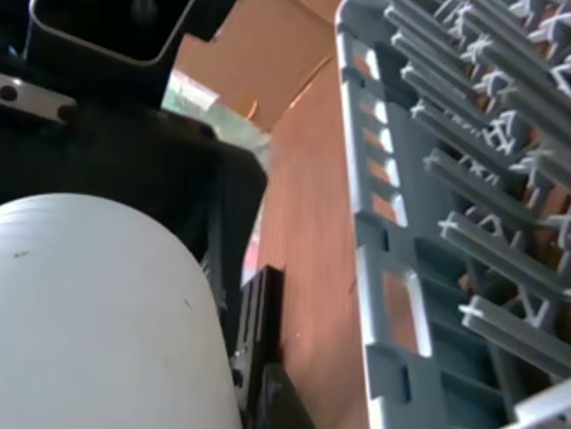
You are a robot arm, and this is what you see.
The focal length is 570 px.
From the lens, the spot at pixel (509, 226) is about 14 inches away.
The photo places the spot at pixel (221, 259) at a depth of 7 inches.
Measured from the camera, the spot at pixel (379, 146) is 17 inches away.
Of the spot at pixel (347, 202) and the spot at pixel (462, 221), the shallower in depth is the spot at pixel (462, 221).
From the lens, the spot at pixel (243, 334) is about 23 inches away.
The spot at pixel (327, 398) has a depth from the camera of 18 inches.
A straight line from the spot at pixel (347, 202) to the spot at pixel (379, 146) would be 7 inches long.
The estimated distance from the spot at pixel (221, 259) to the spot at pixel (509, 226) is 9 inches.
